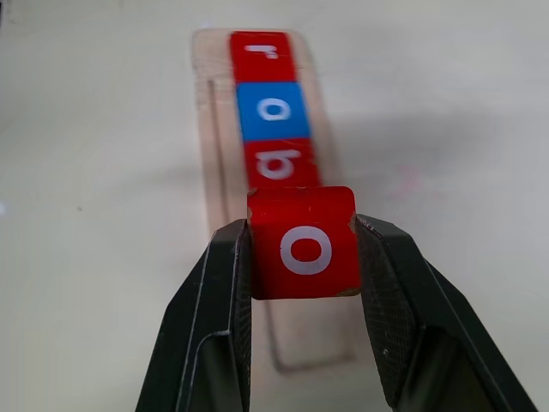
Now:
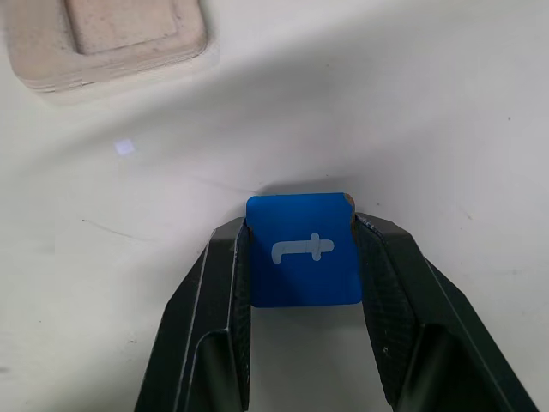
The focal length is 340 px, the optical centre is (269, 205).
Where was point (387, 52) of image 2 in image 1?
hidden
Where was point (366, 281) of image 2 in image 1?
on the gripper
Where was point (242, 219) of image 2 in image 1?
on the gripper
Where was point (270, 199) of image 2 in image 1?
moved
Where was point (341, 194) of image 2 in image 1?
moved
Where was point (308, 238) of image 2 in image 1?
moved
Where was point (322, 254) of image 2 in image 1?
moved
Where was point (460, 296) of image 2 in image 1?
on the gripper
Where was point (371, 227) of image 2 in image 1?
on the gripper
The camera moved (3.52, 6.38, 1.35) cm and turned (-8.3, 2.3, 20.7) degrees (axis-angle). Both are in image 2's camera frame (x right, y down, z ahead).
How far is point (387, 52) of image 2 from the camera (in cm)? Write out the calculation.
In image 1: hidden, so can't triangulate
Depth by eye ≈ 12.8 cm
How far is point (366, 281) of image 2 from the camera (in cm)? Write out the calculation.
In image 1: it moves with the camera, so can't triangulate
Depth by eye ≈ 8.3 cm
